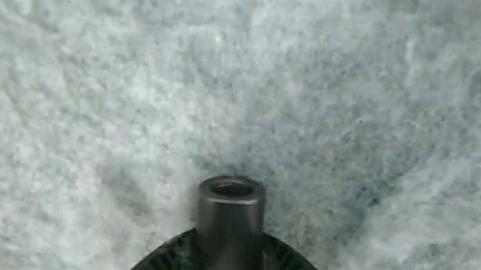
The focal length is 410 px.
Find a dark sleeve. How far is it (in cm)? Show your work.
Location: (231, 205)
Opposite edges: (200, 243), (260, 245)
Apparent span = sqrt((260 - 200)**2 + (245 - 243)**2) = 60 px
Physical span ~ 1.6 cm
Depth = focal length * physical span / apparent span = 410 * 1.6 / 60 = 10.9 cm
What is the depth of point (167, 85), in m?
0.11
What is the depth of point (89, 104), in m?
0.11
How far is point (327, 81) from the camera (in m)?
0.11
